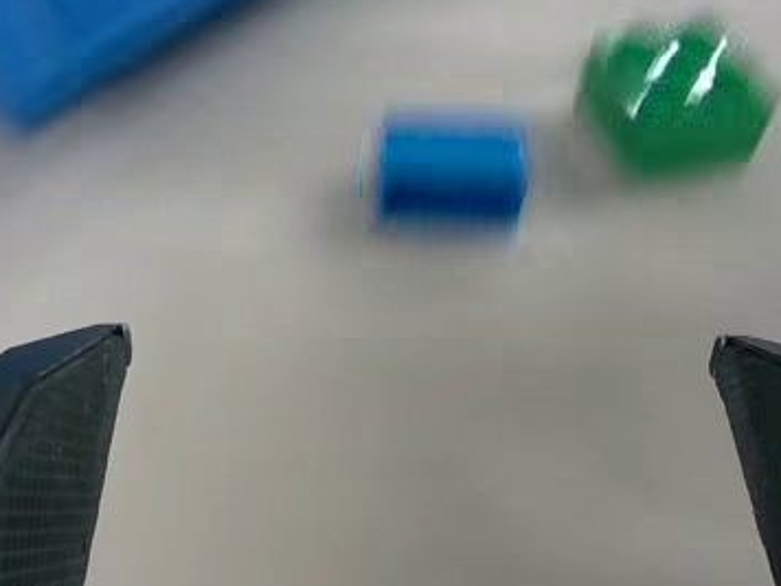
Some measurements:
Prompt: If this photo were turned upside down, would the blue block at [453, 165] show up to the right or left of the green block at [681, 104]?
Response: Right

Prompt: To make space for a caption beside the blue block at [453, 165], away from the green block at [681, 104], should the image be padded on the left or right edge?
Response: Left

